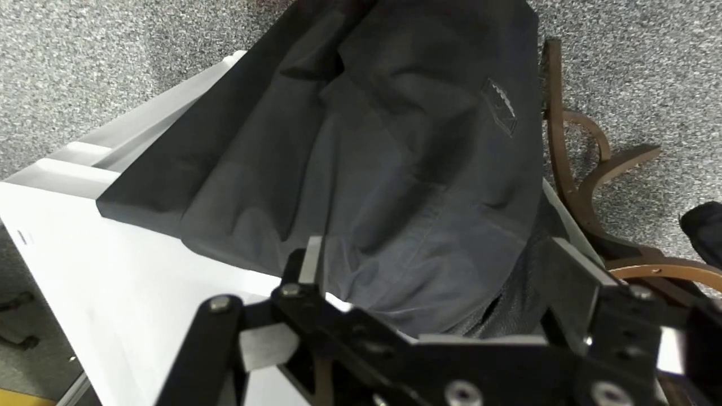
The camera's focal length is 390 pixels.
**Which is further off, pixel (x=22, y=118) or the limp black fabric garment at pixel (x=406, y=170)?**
Of pixel (x=22, y=118) and the limp black fabric garment at pixel (x=406, y=170), the camera is farther from pixel (x=22, y=118).

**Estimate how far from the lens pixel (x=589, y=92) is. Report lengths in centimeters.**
In this image, the depth of pixel (x=589, y=92) is roughly 88.0 cm.

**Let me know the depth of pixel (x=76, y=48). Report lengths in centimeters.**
Pixel (x=76, y=48) is at a depth of 102.5 cm.

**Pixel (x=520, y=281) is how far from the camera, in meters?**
Pixel (x=520, y=281) lies at roughly 0.282 m from the camera.

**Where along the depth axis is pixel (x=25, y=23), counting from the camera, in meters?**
Along the camera's viewing axis, pixel (x=25, y=23) is 1.013 m out.

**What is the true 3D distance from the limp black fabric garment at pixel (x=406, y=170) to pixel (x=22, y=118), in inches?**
As the crow flies, the limp black fabric garment at pixel (x=406, y=170) to pixel (x=22, y=118) is 55.6 in.

